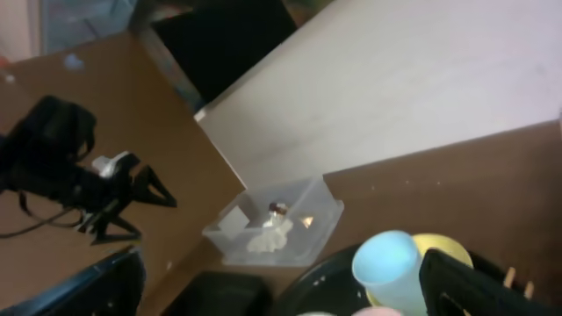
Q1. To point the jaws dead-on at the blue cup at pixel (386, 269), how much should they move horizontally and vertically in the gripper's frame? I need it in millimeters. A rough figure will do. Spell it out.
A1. right one hundred thirty-one millimetres, down one hundred ninety-seven millimetres

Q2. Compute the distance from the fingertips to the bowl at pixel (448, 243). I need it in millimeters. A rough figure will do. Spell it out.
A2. three hundred twenty-one millimetres

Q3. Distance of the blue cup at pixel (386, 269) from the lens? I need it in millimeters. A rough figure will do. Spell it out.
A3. three hundred forty-seven millimetres

